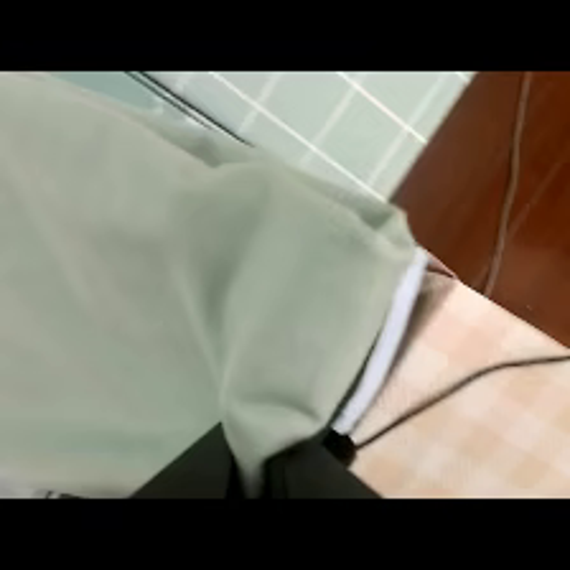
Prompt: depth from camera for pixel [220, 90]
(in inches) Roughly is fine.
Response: 17 inches

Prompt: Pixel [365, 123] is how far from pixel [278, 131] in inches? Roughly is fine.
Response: 3 inches

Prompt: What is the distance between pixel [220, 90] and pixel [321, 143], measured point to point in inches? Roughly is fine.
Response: 4 inches

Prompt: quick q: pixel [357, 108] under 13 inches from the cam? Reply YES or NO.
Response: NO

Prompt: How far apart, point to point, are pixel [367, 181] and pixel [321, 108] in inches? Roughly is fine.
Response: 3 inches

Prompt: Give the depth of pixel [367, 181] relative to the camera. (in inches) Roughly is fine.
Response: 19 inches

